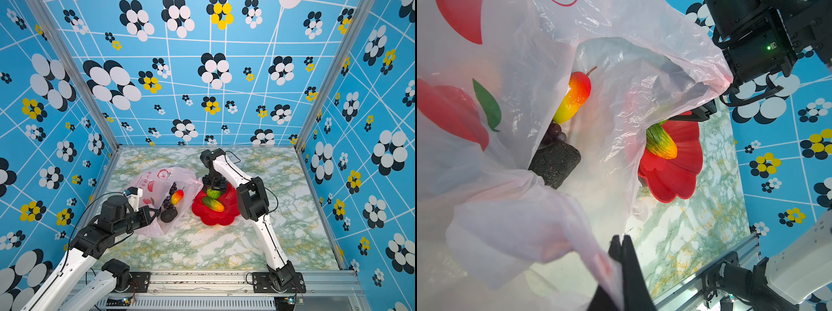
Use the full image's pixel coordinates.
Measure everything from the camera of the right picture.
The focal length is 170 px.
[INFO] gripper centering move for the red-yellow mango @ (573, 96): 6.3 centimetres to the left and 3.4 centimetres up
[INFO] the dark avocado @ (555, 164) z-depth: 20.7 centimetres
[INFO] required lateral move for the dark avocado @ (555, 164): Left
